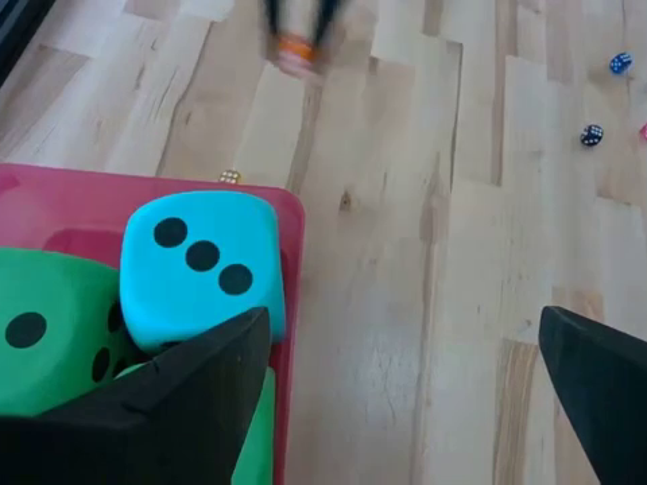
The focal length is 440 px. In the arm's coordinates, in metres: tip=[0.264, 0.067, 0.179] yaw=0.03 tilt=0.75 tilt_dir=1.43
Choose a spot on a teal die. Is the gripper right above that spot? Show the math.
Teal die: pixel (204, 271)
Where the gripper would land: (341, 385)
Error right in the picture ≈ -0.079 m
Error up in the picture ≈ 0.048 m
Picture right, in the arm's axes = (cos(yaw), sin(yaw)) = (cos(0.03), sin(0.03)) = (1.000, 0.030)
Picture up, in the arm's axes = (-sin(yaw), cos(yaw)) = (-0.030, 1.000)
Move = error right * picture right + error up * picture up = -0.079 * (1.000, 0.030) + 0.048 * (-0.030, 1.000) = (-0.080, 0.046) m
Goal = tip + move = (0.264, 0.067) + (-0.080, 0.046) = (0.184, 0.113) m
Length of the move = sqrt((-0.080)^2 + 0.046^2) = 0.092 m
Lined up (within 0.02 m)? 0.092 >= 0.02, so no
